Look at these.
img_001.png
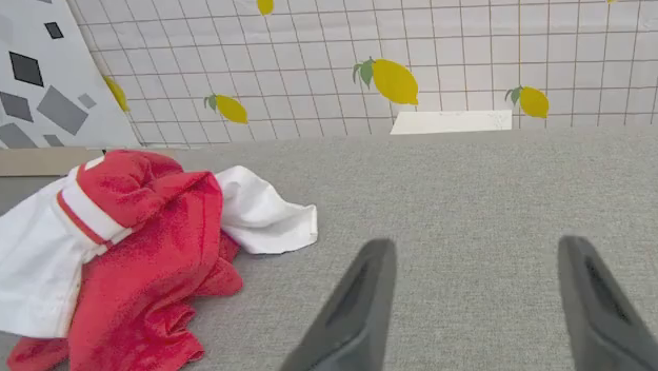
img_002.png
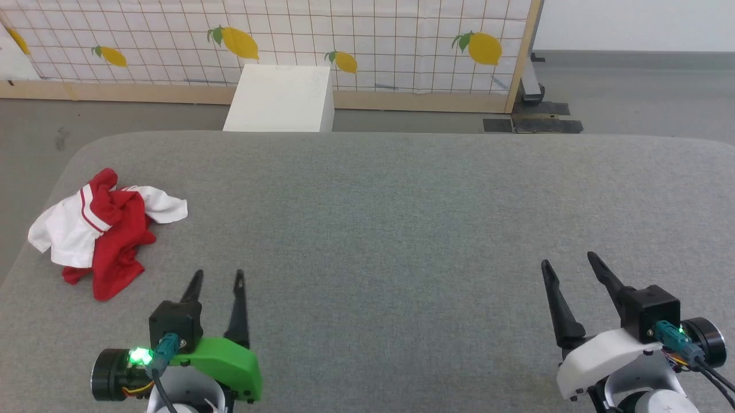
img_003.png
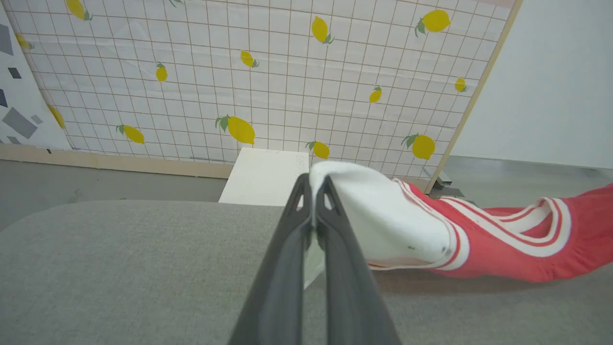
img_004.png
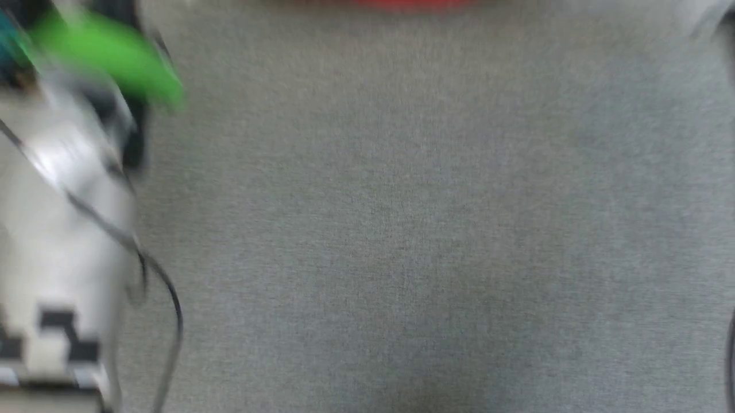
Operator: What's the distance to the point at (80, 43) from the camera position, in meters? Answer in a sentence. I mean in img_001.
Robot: The point at (80, 43) sits about 1.103 metres away.
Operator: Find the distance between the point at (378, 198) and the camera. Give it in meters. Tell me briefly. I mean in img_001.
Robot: Depth: 0.372 metres.
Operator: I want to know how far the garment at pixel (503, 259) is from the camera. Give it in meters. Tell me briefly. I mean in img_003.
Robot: Roughly 0.180 metres.
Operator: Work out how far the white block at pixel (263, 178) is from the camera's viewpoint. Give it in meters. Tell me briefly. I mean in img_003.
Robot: Around 0.649 metres.
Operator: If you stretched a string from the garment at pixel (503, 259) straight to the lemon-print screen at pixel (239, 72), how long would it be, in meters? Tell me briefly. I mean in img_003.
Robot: approx 0.638 metres
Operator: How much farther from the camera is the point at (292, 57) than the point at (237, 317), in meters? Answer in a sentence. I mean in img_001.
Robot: The gap is 0.689 metres.
